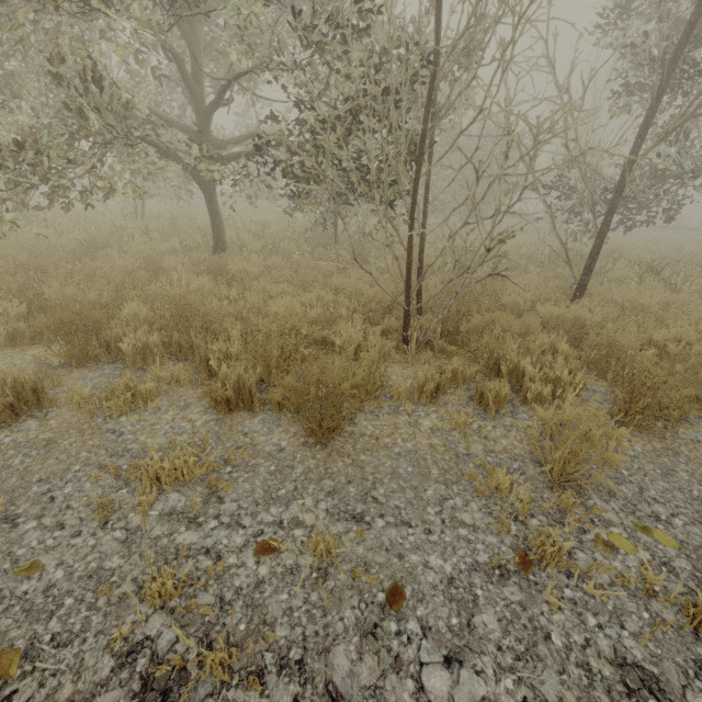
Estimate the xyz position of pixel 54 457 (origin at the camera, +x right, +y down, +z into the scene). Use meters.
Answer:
(-2.07, 0.75, 2.45)

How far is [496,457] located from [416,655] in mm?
1577

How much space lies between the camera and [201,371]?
3.53 metres

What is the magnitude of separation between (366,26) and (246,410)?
204 inches

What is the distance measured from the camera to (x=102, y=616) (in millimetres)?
1604

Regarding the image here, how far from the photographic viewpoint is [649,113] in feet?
19.2

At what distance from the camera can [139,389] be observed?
9.98ft

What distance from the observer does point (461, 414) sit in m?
3.05

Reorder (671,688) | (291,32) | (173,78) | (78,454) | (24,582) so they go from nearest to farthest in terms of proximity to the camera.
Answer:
(671,688) < (24,582) < (78,454) < (173,78) < (291,32)

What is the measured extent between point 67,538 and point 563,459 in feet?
10.1

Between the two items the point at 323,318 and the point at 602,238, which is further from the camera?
the point at 602,238

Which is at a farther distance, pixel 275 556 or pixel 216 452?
pixel 216 452

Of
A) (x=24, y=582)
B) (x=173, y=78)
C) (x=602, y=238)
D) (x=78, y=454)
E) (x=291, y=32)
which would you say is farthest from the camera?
(x=291, y=32)

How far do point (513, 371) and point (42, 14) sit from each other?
8.82 meters

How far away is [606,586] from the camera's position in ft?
5.92

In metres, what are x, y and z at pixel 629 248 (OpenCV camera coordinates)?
(11.64, -4.29, 14.69)

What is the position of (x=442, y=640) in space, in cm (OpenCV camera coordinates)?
(42, 133, 162)

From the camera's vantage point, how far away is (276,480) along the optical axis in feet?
7.88

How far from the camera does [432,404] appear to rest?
341 cm

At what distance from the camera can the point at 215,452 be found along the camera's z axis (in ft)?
7.98

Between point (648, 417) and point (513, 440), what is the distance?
1283 mm

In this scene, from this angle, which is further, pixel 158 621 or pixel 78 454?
pixel 78 454

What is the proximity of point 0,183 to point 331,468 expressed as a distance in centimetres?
1635
